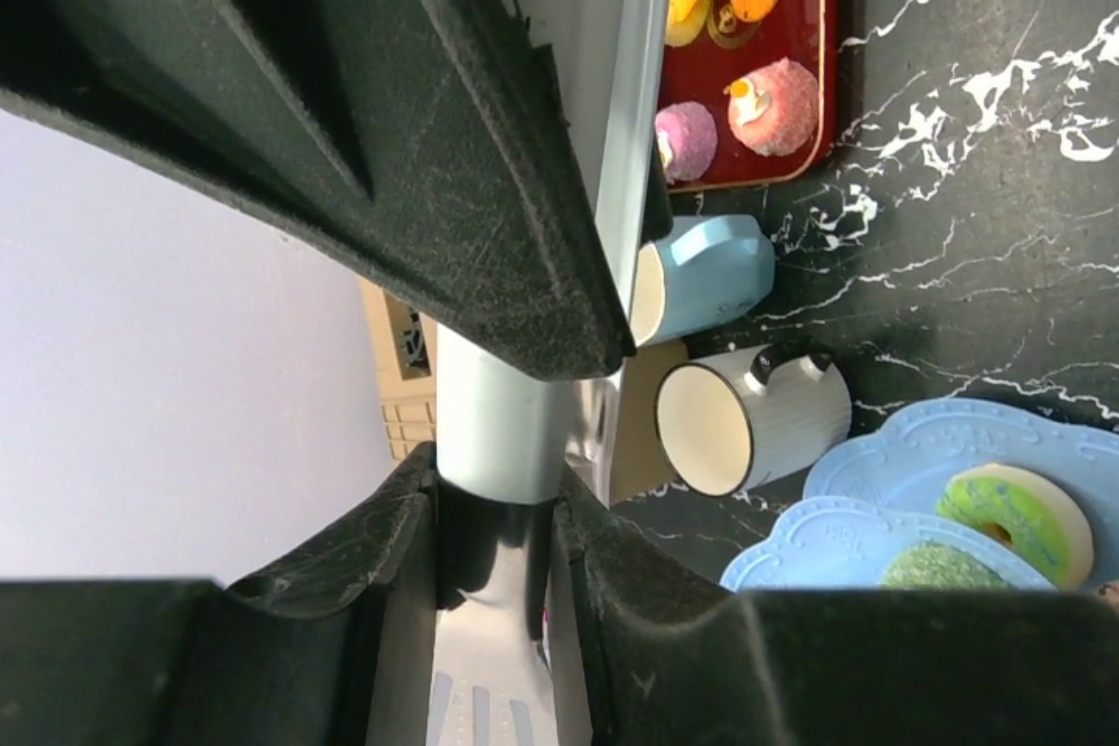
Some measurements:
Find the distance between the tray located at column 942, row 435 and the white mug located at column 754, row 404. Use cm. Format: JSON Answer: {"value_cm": 10.2}
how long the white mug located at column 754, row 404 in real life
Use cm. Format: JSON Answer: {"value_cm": 12.2}
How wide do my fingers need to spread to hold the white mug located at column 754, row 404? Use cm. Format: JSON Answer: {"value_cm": 8.0}
